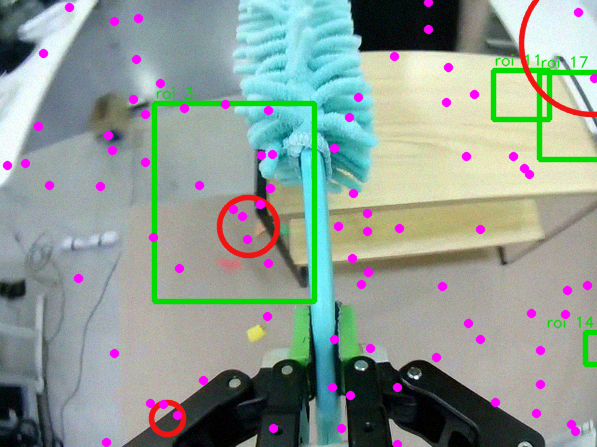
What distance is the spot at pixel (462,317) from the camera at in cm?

around 57.3 centimetres

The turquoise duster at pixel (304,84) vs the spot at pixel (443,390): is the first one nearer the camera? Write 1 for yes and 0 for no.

0

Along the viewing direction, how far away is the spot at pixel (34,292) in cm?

around 164.0 centimetres

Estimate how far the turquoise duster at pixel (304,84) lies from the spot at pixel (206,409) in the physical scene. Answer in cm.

around 13.6 centimetres

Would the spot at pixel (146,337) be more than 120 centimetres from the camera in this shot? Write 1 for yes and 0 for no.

0

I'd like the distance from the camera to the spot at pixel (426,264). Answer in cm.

around 61.2 centimetres

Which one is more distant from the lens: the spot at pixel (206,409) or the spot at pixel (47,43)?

the spot at pixel (47,43)

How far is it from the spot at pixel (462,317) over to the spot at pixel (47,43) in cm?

around 195.4 centimetres

